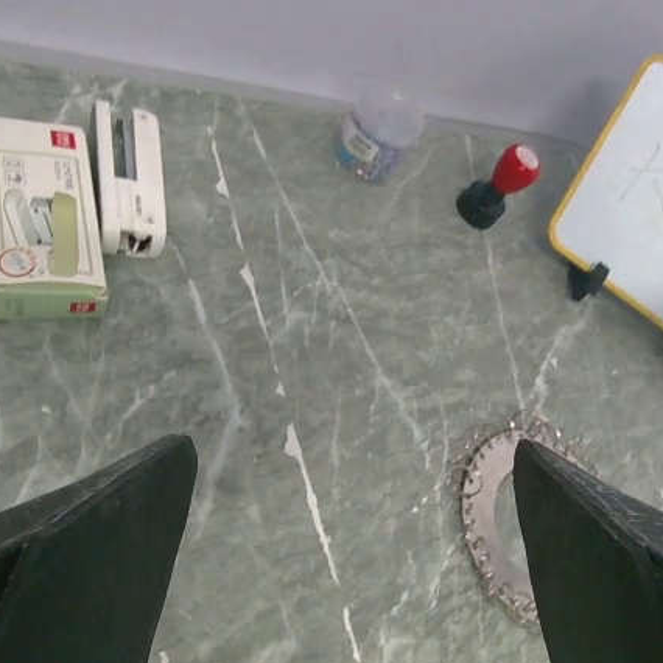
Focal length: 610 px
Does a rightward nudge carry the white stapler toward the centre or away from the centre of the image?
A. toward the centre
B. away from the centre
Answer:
A
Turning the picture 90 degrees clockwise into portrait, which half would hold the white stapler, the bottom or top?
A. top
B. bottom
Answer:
A
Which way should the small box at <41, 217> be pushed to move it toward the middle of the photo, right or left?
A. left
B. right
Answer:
B
